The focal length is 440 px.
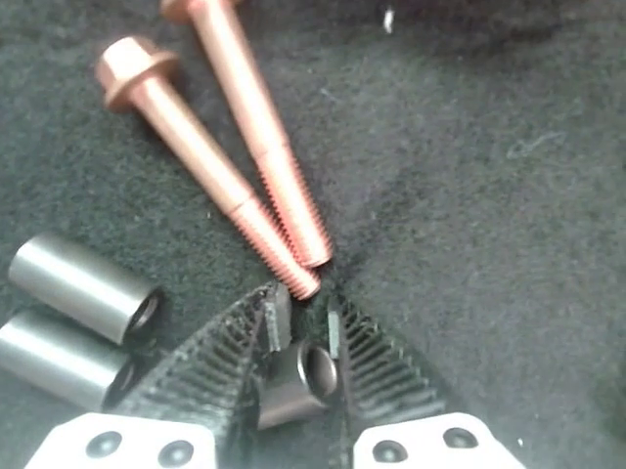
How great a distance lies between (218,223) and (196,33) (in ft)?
0.19

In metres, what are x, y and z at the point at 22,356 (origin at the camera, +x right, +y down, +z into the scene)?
(-0.088, 0.040, 0.137)

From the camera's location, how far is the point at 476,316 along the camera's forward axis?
127 mm

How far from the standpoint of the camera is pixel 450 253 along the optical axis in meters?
0.13

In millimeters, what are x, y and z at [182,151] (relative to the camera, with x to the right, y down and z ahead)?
(-38, -23, 133)

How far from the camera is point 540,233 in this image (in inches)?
4.74

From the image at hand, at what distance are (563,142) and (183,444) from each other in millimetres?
113

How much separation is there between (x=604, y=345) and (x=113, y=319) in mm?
140

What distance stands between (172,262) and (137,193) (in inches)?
0.99

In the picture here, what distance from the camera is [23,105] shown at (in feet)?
0.48

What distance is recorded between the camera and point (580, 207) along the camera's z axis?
0.12 meters

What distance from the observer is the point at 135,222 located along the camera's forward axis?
14.7cm

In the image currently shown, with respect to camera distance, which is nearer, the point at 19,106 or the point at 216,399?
the point at 216,399

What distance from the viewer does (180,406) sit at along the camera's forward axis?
0.08m

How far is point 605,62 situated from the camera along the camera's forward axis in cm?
11.0

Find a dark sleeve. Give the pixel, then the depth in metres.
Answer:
(294, 379), 0.122 metres

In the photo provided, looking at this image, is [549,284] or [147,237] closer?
[549,284]
